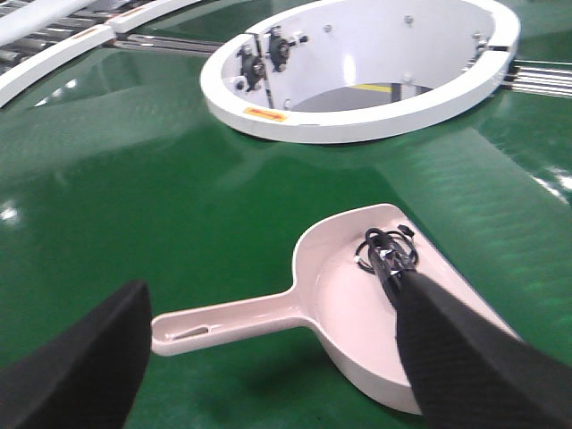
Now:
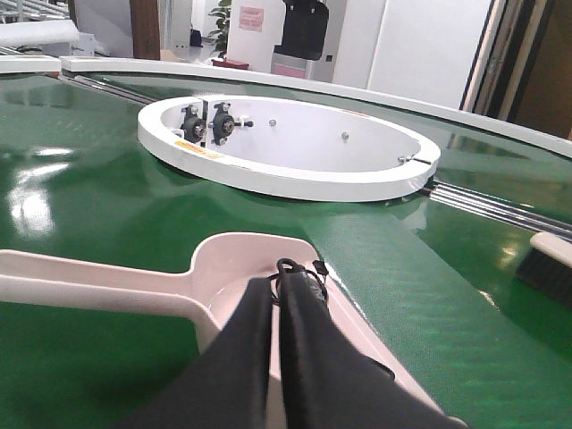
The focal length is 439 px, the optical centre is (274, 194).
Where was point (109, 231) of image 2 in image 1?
[216, 226]
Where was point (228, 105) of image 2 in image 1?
[278, 27]
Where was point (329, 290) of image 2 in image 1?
[418, 248]
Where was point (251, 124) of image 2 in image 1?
[306, 39]
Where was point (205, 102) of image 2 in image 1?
[255, 35]
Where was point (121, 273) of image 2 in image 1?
[244, 306]
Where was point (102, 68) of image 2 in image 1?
[147, 18]
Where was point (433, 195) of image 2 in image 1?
[515, 84]
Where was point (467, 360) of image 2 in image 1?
[558, 294]
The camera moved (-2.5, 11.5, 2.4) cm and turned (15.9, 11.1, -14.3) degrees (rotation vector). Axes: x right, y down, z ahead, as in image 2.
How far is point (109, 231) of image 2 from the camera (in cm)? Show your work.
Match in image 1: (216, 226)
Lens distortion: small
Corrected for the turn = (216, 226) rotated by (-15.9, -11.1, 14.3) degrees = (97, 329)
Parallax in y = 329 - 231 = 98 px
Pixels from centre = 329 - 194 = 135 px
Depth = (focal length * move down - pixels from centre * move ahead) / parallax = (439 * 11.5 - 135 * 2.4) / 98 = (5048.5 - 324) / 98 = 4724.5 / 98 = 48.2 cm
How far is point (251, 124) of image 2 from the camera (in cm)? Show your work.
Match in image 1: (306, 39)
Lens distortion: small
Corrected for the turn = (306, 39) rotated by (-15.9, -11.1, 14.3) degrees = (242, 168)
Parallax in y = 168 - 124 = 44 px
Pixels from centre = 168 - 194 = -26 px
Depth = (focal length * move down - pixels from centre * move ahead) / parallax = (439 * 11.5 - (-26) * 2.4) / 44 = (5048.5 - (-62.4)) / 44 = 5110.9 / 44 = 116.2 cm
